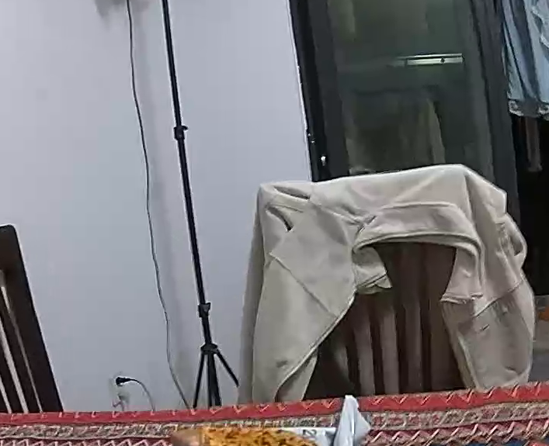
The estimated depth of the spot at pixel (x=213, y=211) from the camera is 1.82 m.
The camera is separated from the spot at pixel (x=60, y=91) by 1.45 m.
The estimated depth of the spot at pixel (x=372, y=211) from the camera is 1.10 m.
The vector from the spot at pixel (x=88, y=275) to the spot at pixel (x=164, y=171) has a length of 0.47 m.
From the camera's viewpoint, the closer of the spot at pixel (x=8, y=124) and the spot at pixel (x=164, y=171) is the spot at pixel (x=8, y=124).
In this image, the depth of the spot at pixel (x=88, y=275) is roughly 1.46 m.
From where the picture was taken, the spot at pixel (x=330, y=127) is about 1.93 m away.
